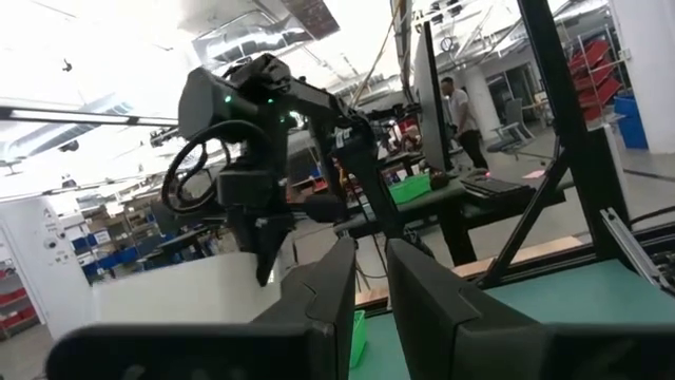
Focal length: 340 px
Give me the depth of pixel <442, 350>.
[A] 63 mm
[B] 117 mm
A
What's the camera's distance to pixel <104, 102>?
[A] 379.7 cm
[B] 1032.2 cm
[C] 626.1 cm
A
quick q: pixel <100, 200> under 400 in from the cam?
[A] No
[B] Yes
B
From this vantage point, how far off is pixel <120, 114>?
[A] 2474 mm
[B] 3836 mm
B
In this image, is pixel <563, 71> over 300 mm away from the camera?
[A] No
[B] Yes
B
